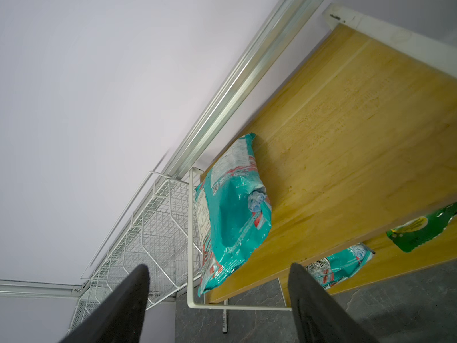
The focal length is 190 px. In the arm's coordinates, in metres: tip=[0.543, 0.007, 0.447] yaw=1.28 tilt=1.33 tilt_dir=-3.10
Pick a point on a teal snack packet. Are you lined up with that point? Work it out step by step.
Teal snack packet: pixel (233, 210)
Where the gripper would land if it went straight down: (440, 312)
Offset right in the image ≈ -0.046 m
Offset up in the image ≈ 0.069 m
Image right, in the arm's axes = (cos(yaw), sin(yaw)) = (cos(1.28), sin(1.28)) = (0.287, 0.958)
Image up, in the arm's axes = (-sin(yaw), cos(yaw)) = (-0.958, 0.287)
Move = offset right × image right + offset up × image up = -0.046 × (0.287, 0.958) + 0.069 × (-0.958, 0.287) = (-0.079, -0.024) m
Goal = tip + move = (0.543, 0.007) + (-0.079, -0.024) = (0.464, -0.017) m
Distance to move = √((-0.079)² + (-0.024)²) = 0.083 m
Lined up (within 0.02 m)? 0.083 ≥ 0.02, so no
